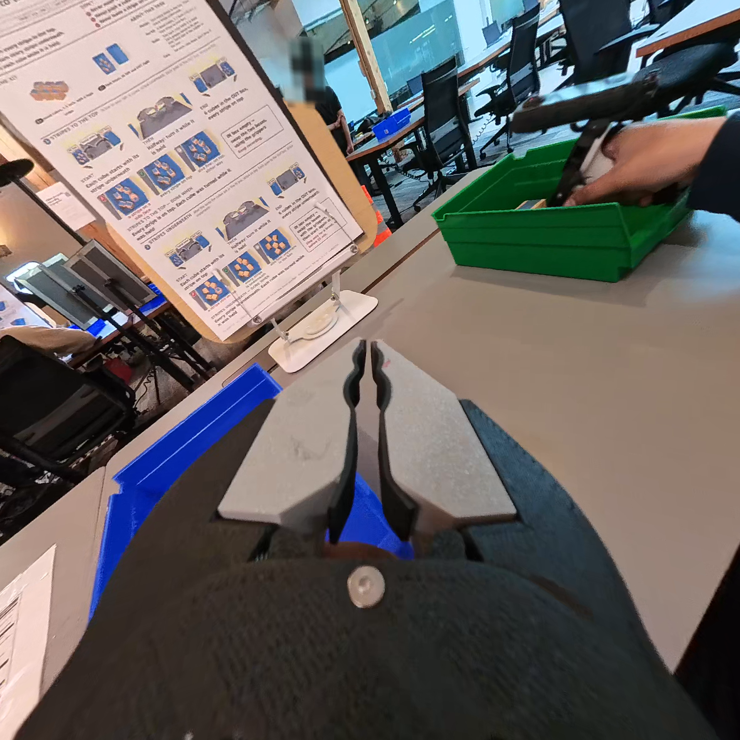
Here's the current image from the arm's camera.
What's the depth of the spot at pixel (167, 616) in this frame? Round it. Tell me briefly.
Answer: 5 cm from the camera.
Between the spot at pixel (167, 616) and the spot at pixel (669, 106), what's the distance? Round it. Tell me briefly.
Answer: approx 270 cm
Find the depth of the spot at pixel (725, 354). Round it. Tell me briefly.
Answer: Estimated at 26 cm.
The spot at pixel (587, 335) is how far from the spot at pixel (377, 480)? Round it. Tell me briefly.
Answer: 28 cm
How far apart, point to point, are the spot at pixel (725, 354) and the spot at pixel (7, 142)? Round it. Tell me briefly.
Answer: Looks like 547 cm.
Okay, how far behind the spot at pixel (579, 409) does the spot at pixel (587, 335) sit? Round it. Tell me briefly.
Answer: 5 cm, approximately.
